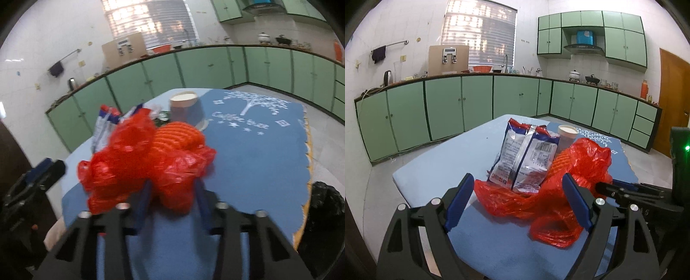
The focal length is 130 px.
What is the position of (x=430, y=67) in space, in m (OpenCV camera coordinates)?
(-1.051, -0.879, 1.136)

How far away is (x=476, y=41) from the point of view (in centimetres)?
163.5

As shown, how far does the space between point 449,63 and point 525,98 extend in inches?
51.53

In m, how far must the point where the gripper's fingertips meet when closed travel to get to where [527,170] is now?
0.055

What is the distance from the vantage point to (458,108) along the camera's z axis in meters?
1.410

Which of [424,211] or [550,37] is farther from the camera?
[550,37]

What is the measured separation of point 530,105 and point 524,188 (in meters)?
2.163

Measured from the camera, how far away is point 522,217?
0.156 meters

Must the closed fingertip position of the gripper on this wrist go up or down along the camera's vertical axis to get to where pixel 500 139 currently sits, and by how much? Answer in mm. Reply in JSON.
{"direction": "up", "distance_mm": 38}

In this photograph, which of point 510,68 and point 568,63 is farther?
point 568,63

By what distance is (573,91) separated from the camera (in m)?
2.170

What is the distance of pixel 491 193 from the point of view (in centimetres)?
16.4

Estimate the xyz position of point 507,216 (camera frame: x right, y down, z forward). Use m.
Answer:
(-0.015, 0.108, 0.166)

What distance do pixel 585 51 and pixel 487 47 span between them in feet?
6.271

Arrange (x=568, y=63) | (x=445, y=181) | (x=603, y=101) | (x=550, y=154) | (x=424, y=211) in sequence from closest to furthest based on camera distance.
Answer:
(x=424, y=211) → (x=550, y=154) → (x=445, y=181) → (x=603, y=101) → (x=568, y=63)

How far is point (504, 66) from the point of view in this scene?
211.4 cm

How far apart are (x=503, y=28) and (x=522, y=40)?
50.5 centimetres

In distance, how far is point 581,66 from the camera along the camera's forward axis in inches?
91.44

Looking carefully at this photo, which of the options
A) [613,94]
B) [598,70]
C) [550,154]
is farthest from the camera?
[598,70]

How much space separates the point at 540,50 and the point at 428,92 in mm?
2533

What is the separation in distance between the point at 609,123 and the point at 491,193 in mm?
2311

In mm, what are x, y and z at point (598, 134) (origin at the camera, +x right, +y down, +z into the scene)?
(337, -29, 485)

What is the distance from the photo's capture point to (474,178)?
23.9 cm

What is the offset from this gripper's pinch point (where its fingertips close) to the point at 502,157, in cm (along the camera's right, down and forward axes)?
(-2.4, -1.1, 6.4)

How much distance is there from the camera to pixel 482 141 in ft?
1.255

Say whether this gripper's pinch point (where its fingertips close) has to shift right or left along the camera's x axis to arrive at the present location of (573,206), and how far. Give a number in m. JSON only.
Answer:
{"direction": "right", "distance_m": 0.041}

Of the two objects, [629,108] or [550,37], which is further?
[550,37]
